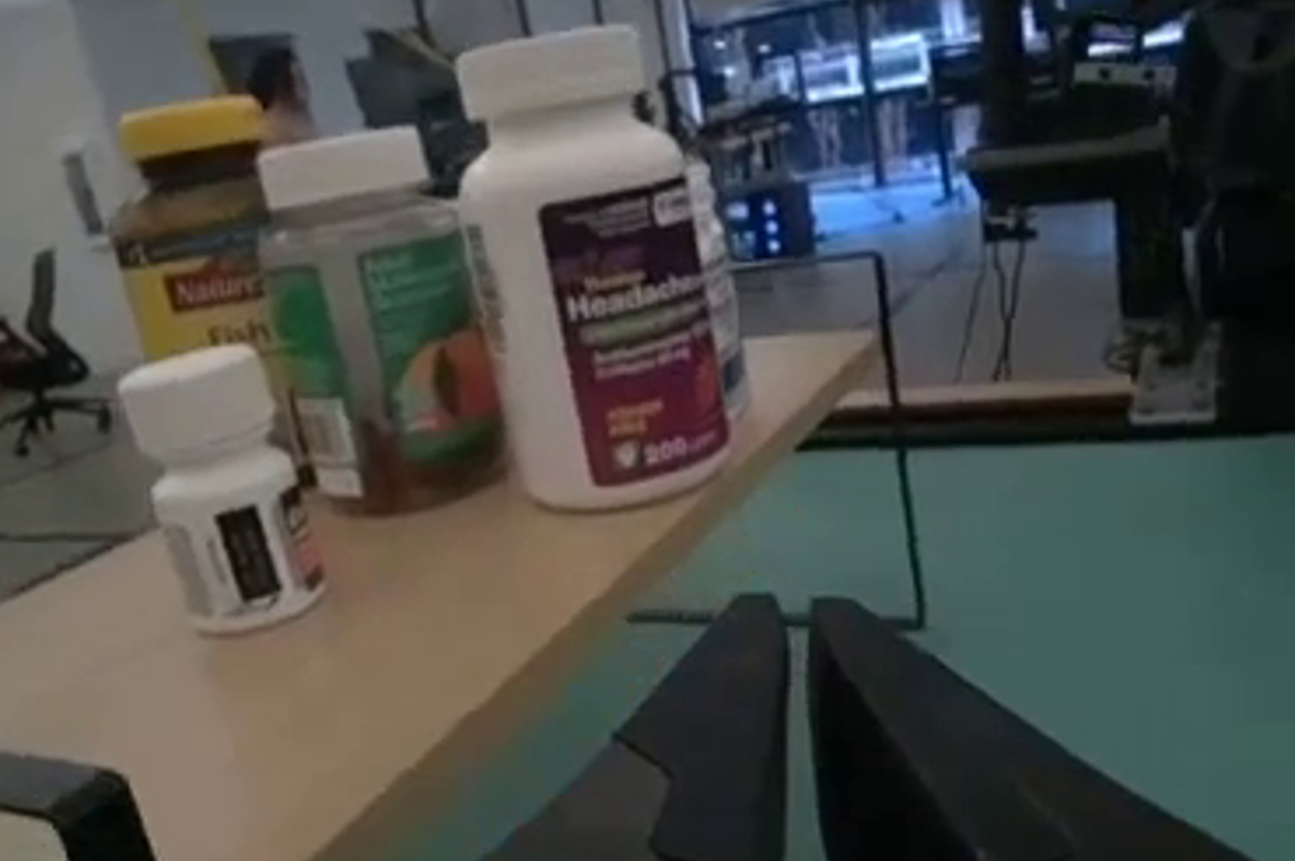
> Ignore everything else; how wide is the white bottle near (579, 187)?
I'd estimate 60 mm.
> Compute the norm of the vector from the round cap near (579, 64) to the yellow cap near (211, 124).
Approximately 155 mm.
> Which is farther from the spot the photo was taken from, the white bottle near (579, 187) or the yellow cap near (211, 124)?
It's the yellow cap.
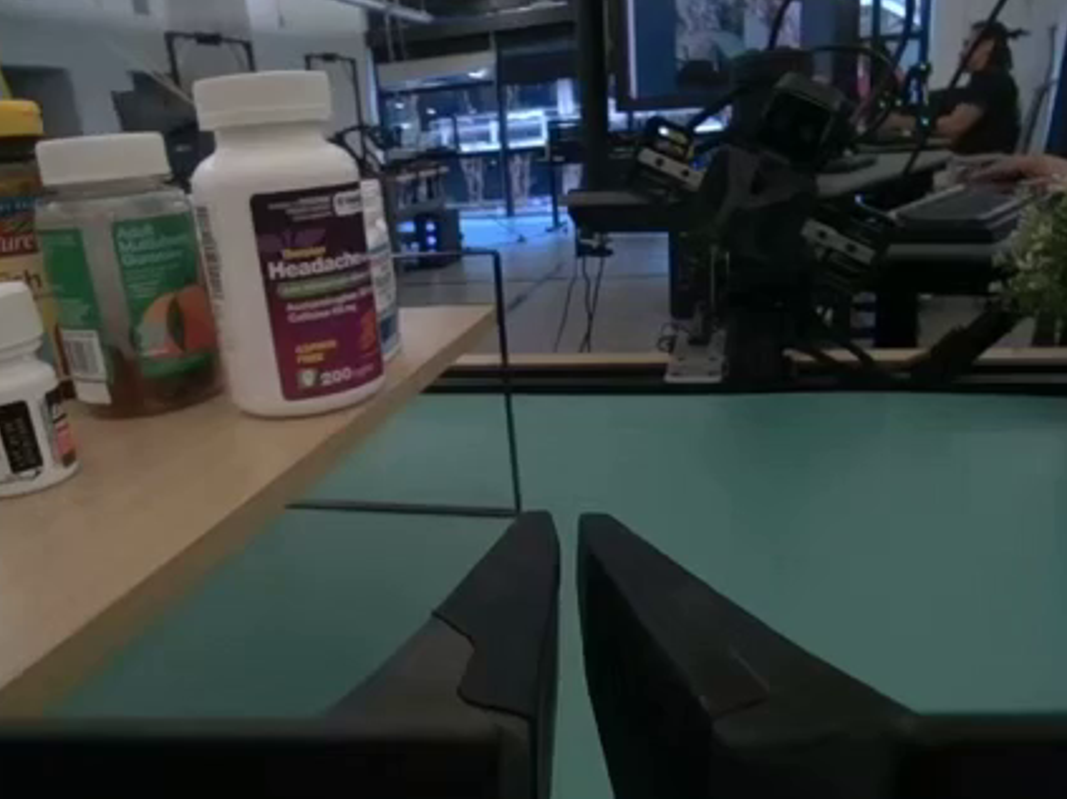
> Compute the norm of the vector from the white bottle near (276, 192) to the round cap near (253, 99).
Approximately 34 mm.
